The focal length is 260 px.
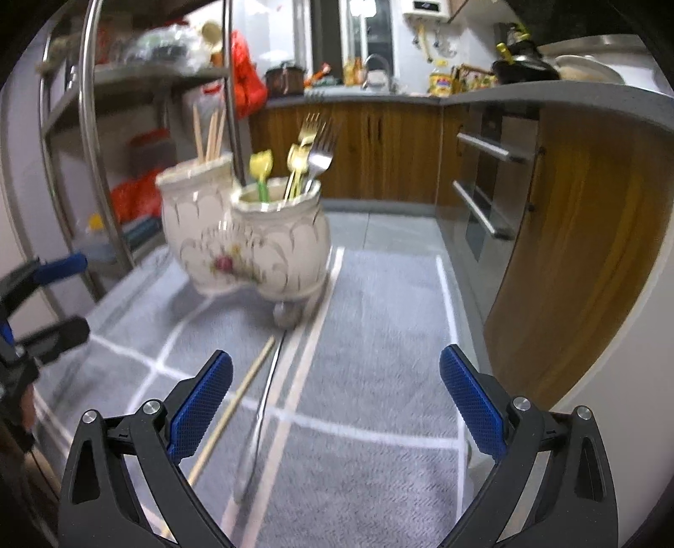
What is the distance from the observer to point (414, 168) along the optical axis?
1431 mm

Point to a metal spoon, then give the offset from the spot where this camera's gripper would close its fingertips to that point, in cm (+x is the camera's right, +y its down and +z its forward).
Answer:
(263, 401), offset (-5.2, 4.8, 3.3)

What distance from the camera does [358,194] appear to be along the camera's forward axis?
1.604m

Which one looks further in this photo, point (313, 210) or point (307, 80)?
point (307, 80)

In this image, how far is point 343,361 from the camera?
0.189m

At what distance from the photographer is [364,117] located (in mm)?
1298

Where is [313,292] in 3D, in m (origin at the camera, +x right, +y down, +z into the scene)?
(-0.024, 0.013, 0.256)

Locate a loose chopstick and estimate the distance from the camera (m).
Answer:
(232, 405), 0.156 m

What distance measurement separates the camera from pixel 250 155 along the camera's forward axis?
4.980 feet

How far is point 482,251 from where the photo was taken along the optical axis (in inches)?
29.44

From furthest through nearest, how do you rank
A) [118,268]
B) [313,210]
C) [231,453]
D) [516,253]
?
[516,253] > [118,268] > [313,210] > [231,453]

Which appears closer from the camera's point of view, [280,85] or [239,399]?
[239,399]

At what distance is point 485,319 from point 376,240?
0.801 metres

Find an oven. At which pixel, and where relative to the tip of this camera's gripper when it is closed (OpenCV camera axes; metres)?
(489, 186), offset (0.476, -0.329, 0.550)

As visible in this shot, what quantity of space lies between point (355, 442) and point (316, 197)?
0.615 ft

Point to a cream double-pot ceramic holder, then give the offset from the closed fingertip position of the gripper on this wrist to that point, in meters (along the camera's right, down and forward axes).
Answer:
(249, 245), offset (-0.075, -0.065, 0.079)

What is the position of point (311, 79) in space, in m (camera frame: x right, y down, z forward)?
(-0.214, -1.641, 1.675)

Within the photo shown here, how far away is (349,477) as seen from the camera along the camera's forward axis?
0.118 metres

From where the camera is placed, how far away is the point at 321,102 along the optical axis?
1.274m

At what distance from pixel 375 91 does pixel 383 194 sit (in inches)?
32.91

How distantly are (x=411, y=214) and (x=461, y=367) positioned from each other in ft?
5.396
